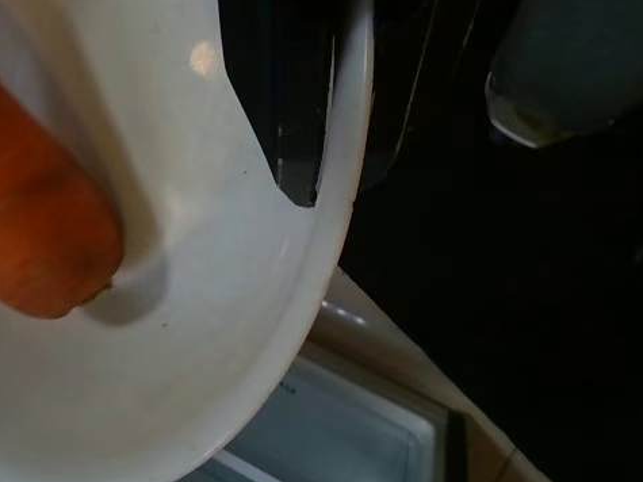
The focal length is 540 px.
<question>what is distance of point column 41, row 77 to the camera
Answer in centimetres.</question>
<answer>14.2 cm or so.</answer>
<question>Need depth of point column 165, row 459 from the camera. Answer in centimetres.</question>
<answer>Its depth is about 9.4 cm.</answer>
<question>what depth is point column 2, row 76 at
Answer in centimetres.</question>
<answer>14.1 cm.</answer>
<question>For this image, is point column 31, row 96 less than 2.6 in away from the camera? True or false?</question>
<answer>False</answer>
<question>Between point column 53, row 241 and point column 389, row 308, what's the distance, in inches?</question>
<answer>23.0 in or so.</answer>
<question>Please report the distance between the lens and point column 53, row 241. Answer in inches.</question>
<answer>Close to 5.0 in.</answer>
